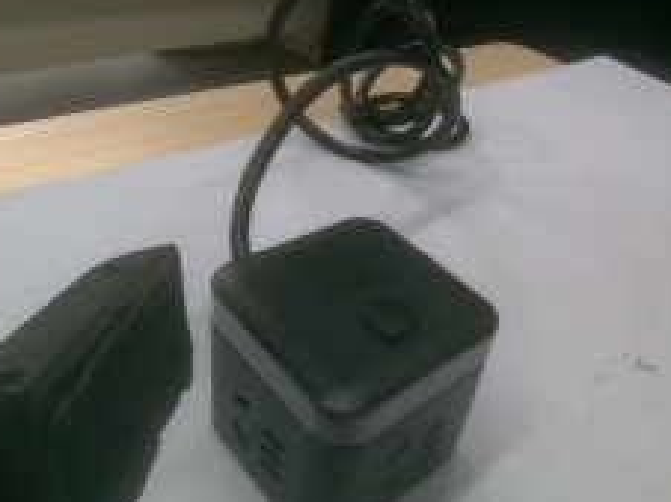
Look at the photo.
* **the black cube power socket near (348, 375) width:** 8 centimeters
* **the black cube power socket near (348, 375) range from camera:** 15 centimeters
